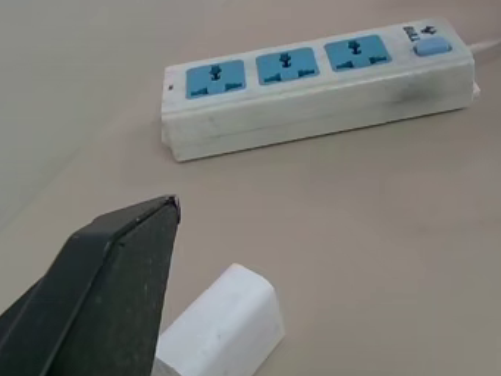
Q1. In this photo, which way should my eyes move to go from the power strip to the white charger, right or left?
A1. left

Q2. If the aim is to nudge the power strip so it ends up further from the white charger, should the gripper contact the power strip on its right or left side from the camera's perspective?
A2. left

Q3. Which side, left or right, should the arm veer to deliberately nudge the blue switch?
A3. right

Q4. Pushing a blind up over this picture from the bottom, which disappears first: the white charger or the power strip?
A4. the white charger

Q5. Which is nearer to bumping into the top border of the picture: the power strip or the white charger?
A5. the power strip

